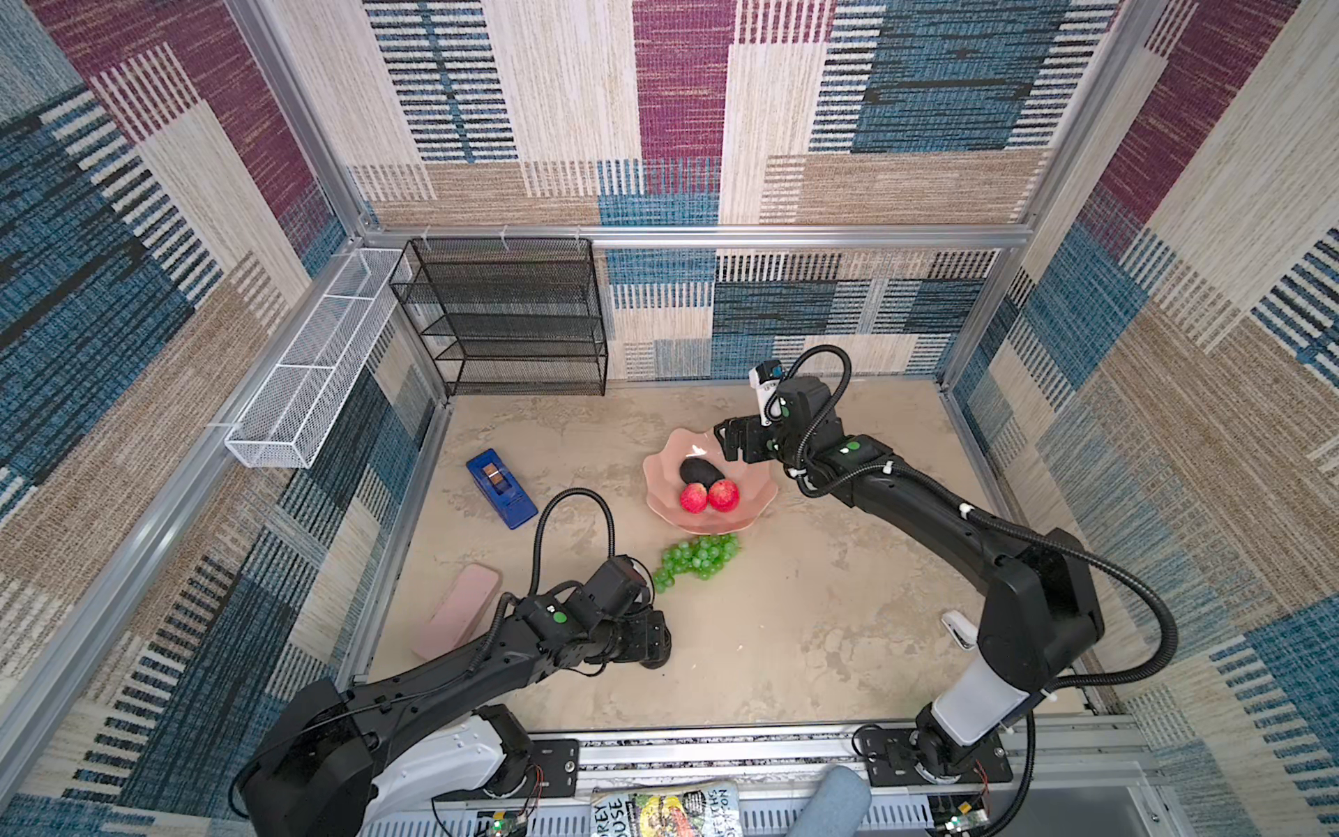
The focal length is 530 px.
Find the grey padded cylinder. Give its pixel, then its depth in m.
(839, 802), 0.696 m
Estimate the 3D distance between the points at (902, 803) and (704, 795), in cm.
27.5
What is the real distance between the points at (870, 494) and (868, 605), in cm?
38.9
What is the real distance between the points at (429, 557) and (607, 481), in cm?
34.9
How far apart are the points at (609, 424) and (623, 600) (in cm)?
56.7
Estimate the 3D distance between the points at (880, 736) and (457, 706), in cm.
60.0
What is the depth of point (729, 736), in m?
0.789
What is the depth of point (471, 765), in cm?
60.0
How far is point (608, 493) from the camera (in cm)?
105.0
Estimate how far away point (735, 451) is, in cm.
79.7
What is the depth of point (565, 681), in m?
0.828
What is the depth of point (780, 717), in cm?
79.7
